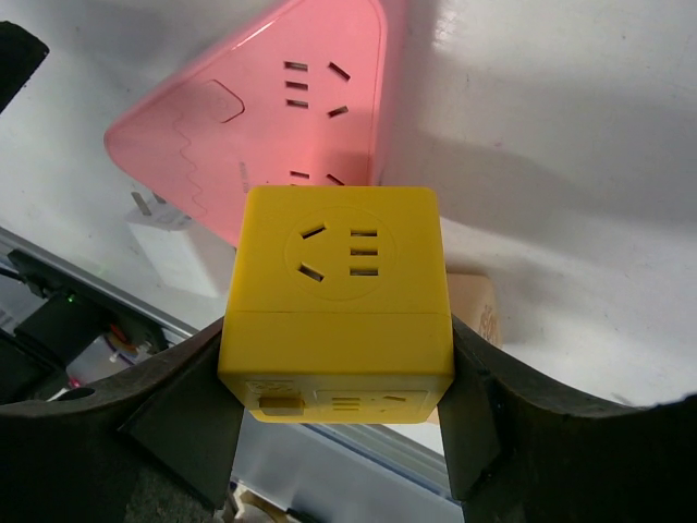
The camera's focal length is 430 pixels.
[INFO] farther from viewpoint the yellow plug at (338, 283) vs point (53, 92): point (53, 92)
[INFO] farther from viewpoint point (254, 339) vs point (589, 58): point (589, 58)
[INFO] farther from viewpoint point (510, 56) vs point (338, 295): point (510, 56)
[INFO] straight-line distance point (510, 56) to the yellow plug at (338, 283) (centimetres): 9.3
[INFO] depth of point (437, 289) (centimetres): 11.2
